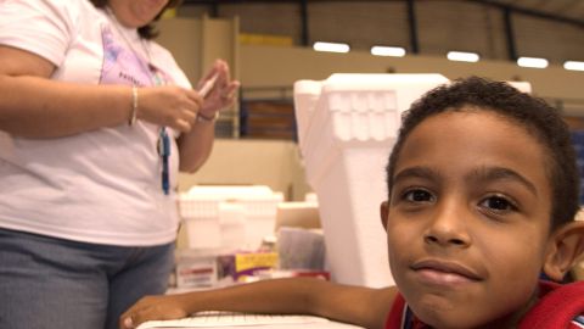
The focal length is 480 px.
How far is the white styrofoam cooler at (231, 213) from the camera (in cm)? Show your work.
Edge pixels: (179, 198), (283, 198)
Actual span ≈ 37.8 cm
Span in pixels = 283 - 179 = 104 px
Distance from the camera = focal length × actual span / span in pixels = 480 × 37.8 / 104 = 174.5 cm
